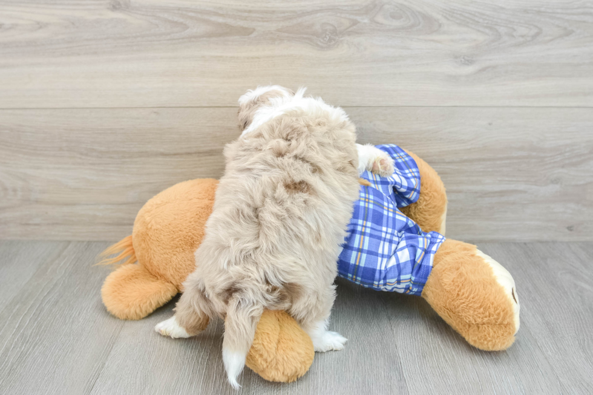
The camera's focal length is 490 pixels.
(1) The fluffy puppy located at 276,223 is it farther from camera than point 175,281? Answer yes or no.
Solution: no
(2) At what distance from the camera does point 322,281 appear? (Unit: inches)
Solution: Looks like 17.9 in.
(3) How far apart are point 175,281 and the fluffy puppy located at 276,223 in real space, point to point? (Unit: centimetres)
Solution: Somewhere around 19.1 cm.
